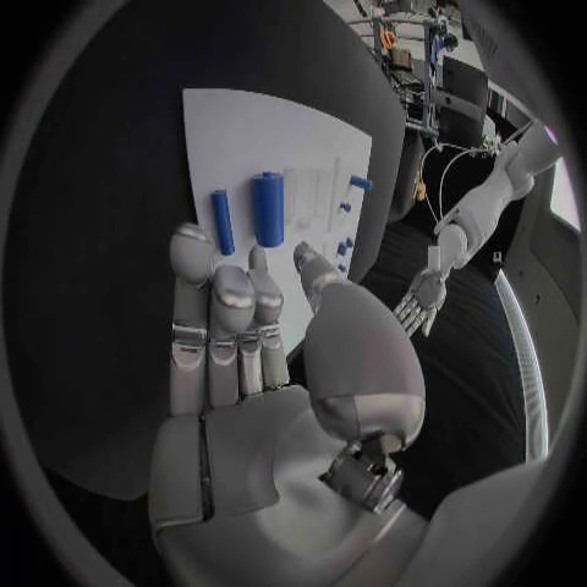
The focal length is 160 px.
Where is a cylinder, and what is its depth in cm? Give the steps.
Location: (268, 208)
Opposite edges: (252, 209), (283, 209)
Apparent size = 283 - 252 = 31 px
Physical size: about 3.0 cm
Depth = focal length * physical size / apparent size = 160 * 3.0 / 31 = 15.5 cm
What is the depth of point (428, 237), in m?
2.13
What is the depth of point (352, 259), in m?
0.47
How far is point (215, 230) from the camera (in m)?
0.15
